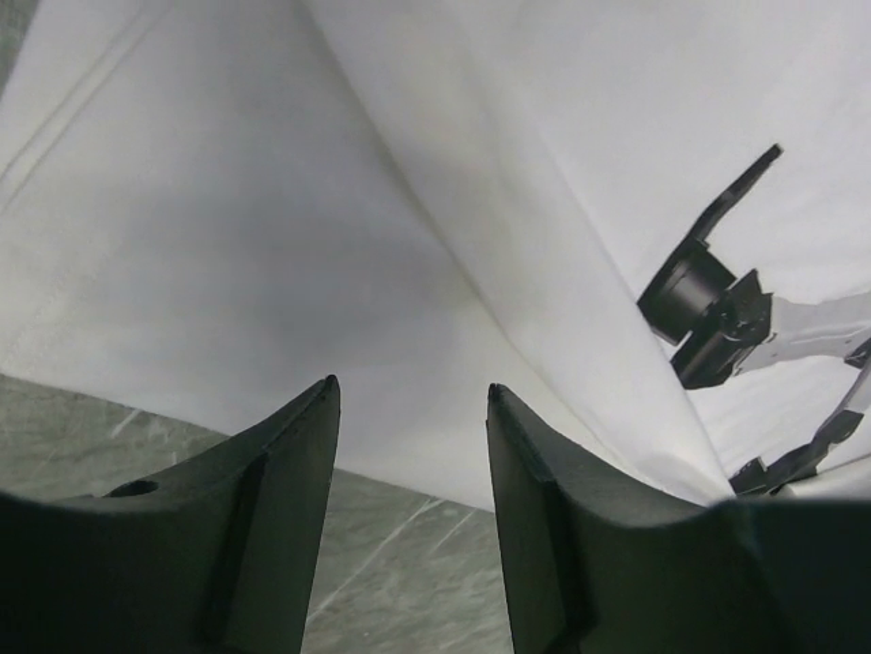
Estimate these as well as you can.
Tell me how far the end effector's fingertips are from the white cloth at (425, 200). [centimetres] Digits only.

5.7

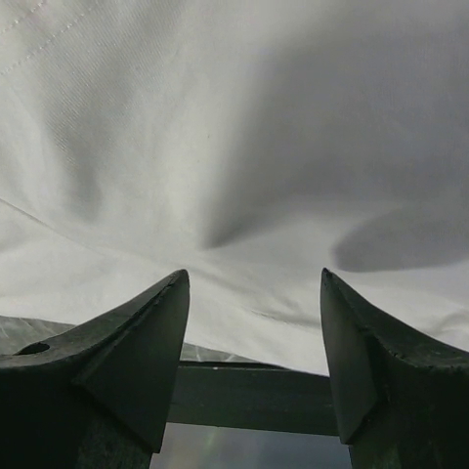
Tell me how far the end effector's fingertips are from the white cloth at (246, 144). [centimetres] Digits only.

5.5

